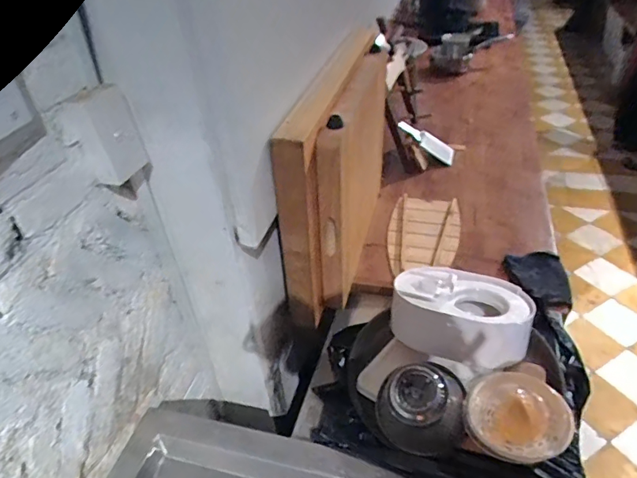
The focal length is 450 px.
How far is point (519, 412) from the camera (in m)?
0.619
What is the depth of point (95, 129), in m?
0.596
